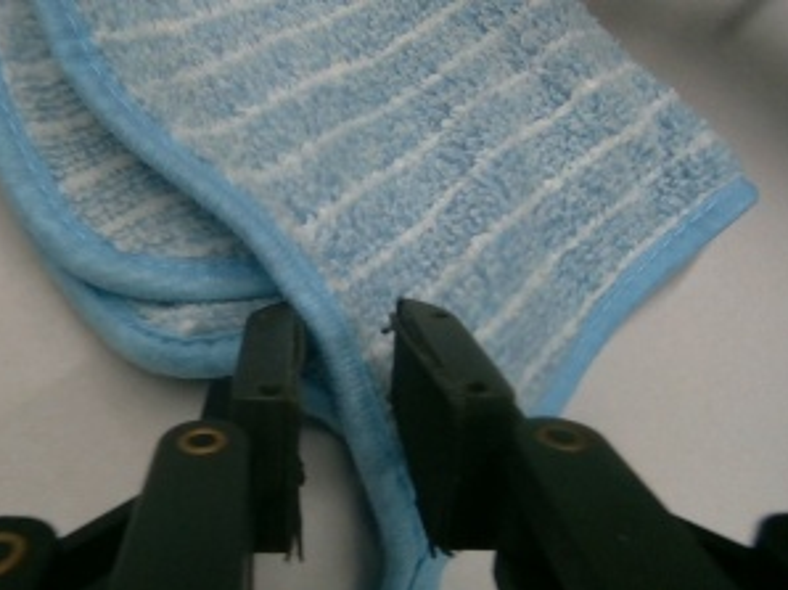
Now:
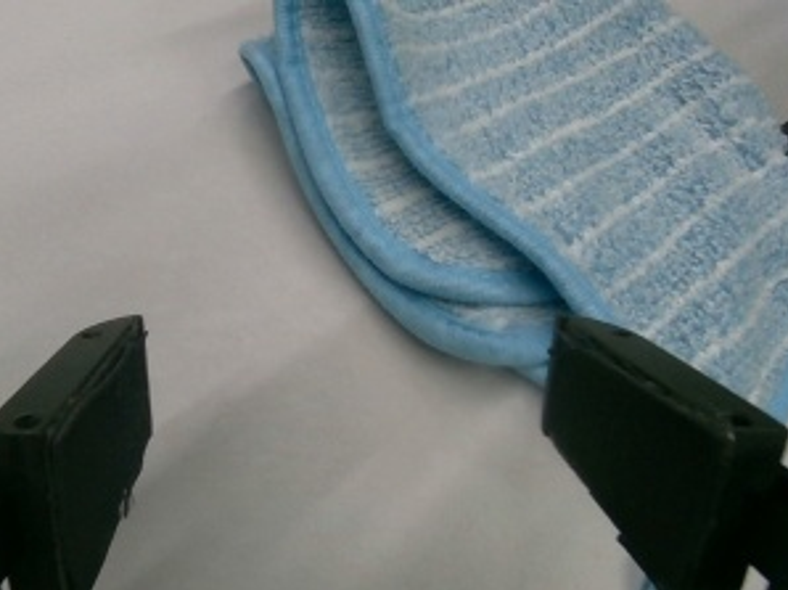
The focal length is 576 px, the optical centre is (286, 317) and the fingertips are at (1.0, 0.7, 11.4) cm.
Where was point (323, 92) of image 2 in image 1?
[0, 33]
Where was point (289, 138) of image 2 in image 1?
out of view
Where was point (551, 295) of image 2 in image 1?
[265, 285]
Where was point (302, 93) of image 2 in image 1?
out of view
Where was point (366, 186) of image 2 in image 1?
[50, 155]
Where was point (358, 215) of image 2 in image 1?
[29, 193]
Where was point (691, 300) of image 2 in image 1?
[441, 289]
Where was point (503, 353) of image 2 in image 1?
[191, 363]
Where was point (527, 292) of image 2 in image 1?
[234, 284]
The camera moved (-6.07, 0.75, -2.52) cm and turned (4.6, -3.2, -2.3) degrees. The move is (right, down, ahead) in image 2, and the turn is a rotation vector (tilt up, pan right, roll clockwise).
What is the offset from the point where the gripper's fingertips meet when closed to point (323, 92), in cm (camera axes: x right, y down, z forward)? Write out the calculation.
Same point in image 1: (0, 33)
Lens distortion: small
Corrected for the turn = (0, 33) rotated by (-4.6, 3.2, 2.3) degrees = (58, 85)
Disparity in x = 58 - 323 = -265 px
Pixels from centre = 58 - 286 = -228 px
Depth = (focal length * move right - pixels from centre * move ahead) / disparity = (576 * (-6.07) - (-228) * (-2.52)) / (-265) = (-3496.32 - 574.56) / (-265) = -4070.88 / (-265) = 15.4 cm
Right of the camera = (x - centre x) * depth / focal length = (323 - 286) * 15.4 / 576 = 1.0 cm
Down from the camera = (y - centre y) * depth / focal length = (92 - 317) * 15.4 / 576 = -6.0 cm
Offset = (right, down, depth) - fingertips = (1.0, -6.0, 15.4) - (1.0, 0.7, 11.4) = (0.0, -6.7, 4.0) cm
Is that point where the fingertips would close? no
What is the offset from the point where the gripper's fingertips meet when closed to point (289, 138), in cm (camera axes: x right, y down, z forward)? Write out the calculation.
Same point in image 1: out of view, so can't triangulate
Depth by eye ≈ 16.0 cm
Right of the camera = (x - centre x) * depth / focal length = (289 - 286) * 16.0 / 576 = 0.1 cm
Down from the camera = (y - centre y) * depth / focal length = (138 - 317) * 16.0 / 576 = -5.0 cm
Offset = (right, down, depth) - fingertips = (0.1, -5.0, 16.0) - (1.0, 0.7, 11.4) = (-0.9, -5.7, 4.6) cm
Is that point where the fingertips would close? no
